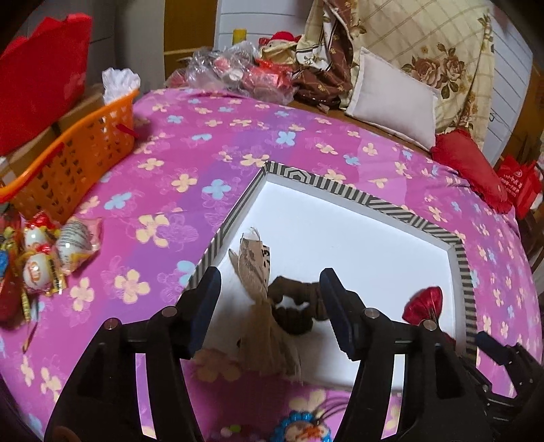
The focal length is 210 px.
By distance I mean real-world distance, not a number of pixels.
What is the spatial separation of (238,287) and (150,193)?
18.7 centimetres

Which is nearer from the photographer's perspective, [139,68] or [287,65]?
[287,65]

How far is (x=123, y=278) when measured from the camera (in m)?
0.181

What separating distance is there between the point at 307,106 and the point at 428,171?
46.6 cm

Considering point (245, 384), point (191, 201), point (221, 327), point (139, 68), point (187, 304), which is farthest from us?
point (139, 68)

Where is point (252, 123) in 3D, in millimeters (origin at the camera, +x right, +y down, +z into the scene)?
(-36, -221, 430)

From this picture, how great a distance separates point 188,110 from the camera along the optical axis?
0.438m

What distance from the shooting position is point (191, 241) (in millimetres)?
222

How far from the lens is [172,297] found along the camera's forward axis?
180mm

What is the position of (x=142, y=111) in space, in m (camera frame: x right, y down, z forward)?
(-0.317, -0.279, 0.399)

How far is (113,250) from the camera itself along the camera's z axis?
0.197 meters

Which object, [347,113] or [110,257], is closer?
[110,257]

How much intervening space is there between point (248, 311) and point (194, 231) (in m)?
0.109

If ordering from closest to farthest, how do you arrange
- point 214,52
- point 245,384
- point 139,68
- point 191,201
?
point 245,384
point 191,201
point 214,52
point 139,68

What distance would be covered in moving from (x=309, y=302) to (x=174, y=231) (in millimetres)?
163

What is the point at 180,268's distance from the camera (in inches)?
7.89

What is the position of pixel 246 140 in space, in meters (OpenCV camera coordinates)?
(-0.042, -0.156, 0.375)

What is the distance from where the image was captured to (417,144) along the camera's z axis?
2.042ft

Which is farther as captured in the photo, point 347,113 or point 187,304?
point 347,113

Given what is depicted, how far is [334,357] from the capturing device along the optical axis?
0.157m

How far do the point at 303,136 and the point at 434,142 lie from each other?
644 mm

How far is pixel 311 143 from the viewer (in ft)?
1.300

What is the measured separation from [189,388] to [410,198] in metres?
0.424
